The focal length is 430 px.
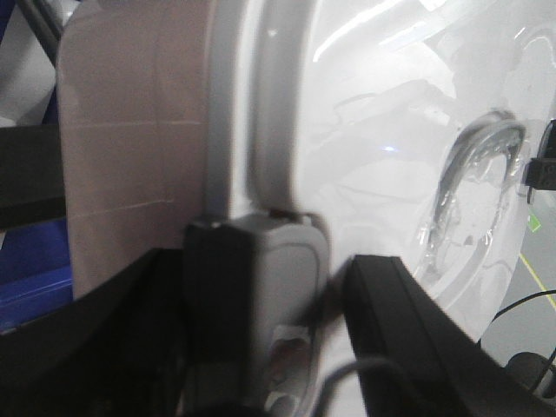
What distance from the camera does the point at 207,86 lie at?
87mm

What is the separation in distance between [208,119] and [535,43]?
0.151 meters

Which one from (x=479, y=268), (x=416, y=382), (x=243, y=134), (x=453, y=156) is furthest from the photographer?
(x=479, y=268)

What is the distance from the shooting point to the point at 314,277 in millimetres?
101

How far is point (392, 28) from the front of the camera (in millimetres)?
104

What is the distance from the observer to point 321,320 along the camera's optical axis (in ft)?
0.361

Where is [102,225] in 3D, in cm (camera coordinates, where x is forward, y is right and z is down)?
(12.1, -4.7, 1.0)

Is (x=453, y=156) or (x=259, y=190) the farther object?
(x=453, y=156)

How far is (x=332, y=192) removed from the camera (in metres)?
0.104

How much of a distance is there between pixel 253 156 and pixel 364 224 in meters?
0.044

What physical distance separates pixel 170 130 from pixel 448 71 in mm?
84

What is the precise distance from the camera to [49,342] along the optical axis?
2.66 inches

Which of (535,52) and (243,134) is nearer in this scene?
(243,134)

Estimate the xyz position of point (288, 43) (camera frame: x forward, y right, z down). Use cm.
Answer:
(8.5, 0.4, -2.9)

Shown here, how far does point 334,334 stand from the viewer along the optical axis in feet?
0.386

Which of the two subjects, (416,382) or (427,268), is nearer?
(416,382)

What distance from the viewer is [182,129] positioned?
0.094 metres

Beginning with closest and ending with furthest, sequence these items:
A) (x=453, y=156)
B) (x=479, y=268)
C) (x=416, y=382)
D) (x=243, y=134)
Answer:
(x=416, y=382), (x=243, y=134), (x=453, y=156), (x=479, y=268)

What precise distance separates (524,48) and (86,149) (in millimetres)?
160

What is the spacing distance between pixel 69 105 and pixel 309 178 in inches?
2.82

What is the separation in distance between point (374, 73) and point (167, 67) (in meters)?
0.049

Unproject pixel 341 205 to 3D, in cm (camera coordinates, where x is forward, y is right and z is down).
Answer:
(10.8, 1.9, 0.4)

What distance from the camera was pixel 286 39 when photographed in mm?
85
